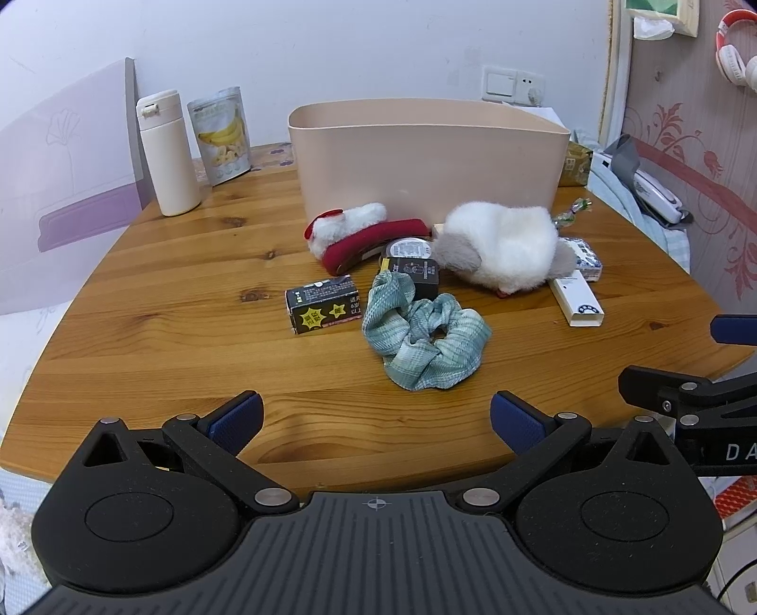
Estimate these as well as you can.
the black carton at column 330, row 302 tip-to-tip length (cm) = 5
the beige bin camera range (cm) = 28
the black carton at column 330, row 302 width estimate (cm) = 3
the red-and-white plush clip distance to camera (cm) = 28
